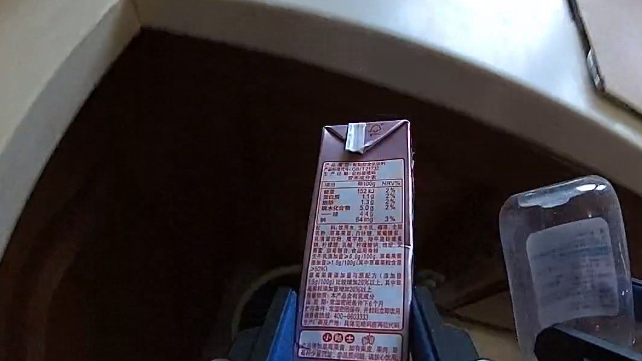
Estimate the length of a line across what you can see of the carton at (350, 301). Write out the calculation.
Actual size ≈ 3.4 cm
Edges: (299, 300), (409, 304)
Size in the image = √((409 - 299)² + (304 - 300)²) = 110 px
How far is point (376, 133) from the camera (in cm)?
14.5
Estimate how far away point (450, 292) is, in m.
0.625
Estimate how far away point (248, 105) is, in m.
0.291
